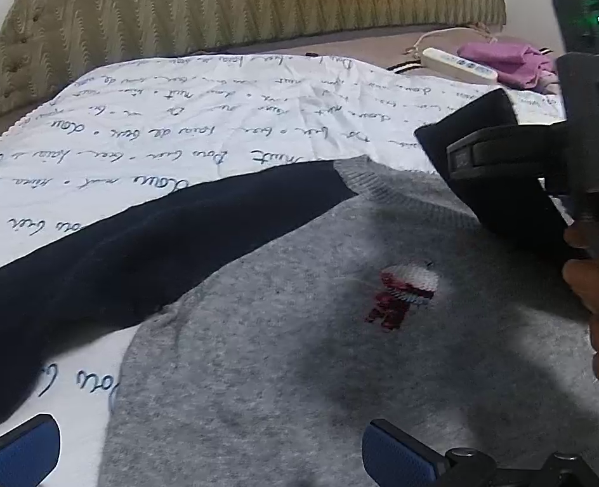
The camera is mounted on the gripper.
Depth estimate for the small grey sweater seen at (x=287, y=366), please. (Unit: millimetres)
It's roughly 220 millimeters from the lens.
The surface at (x=52, y=143) — depth (millimetres)?
Roughly 447 millimeters from the viewpoint.
Say whether the surface at (x=242, y=89) is located less than 1000 millimeters from the camera that shot this. (Y/N)
Y
Which of the surface at (x=478, y=312) and the surface at (x=457, y=1) is at the front, depth-wise?
The nearer one is the surface at (x=478, y=312).
Depth of the surface at (x=222, y=437) from the viewer (millimetres)?
Its depth is about 185 millimeters.
